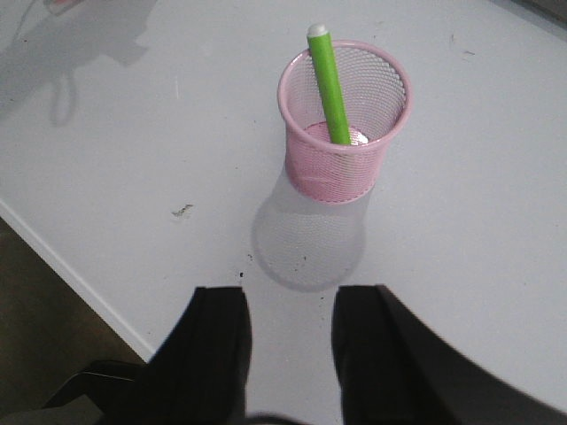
How far off is pixel (374, 312) from pixel (499, 52)?
[A] 646 millimetres [B] 418 millimetres
B
Depth-wise, which is further back, pixel (347, 265) or pixel (35, 17)?
[A] pixel (347, 265) [B] pixel (35, 17)
B
Give an estimate of the distance between pixel (35, 17) and pixel (263, 311).
[A] 106 millimetres [B] 55 millimetres [C] 202 millimetres [D] 385 millimetres
D
How long would a straight line from pixel (347, 265) to pixel (17, 57) be?
[A] 2252 millimetres [B] 1244 millimetres [C] 380 millimetres [D] 687 millimetres
C
Which has the lower depth value, pixel (127, 180) or pixel (374, 312)?
[A] pixel (374, 312) [B] pixel (127, 180)
A
